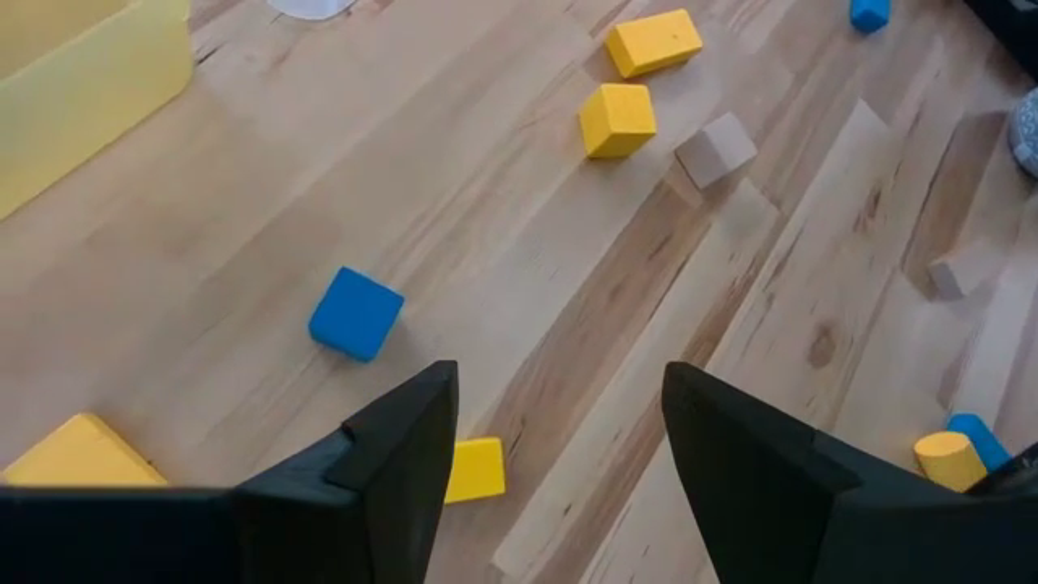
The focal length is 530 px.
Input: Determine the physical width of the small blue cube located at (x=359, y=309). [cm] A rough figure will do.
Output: 3 cm
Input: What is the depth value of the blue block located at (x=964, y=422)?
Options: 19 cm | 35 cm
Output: 35 cm
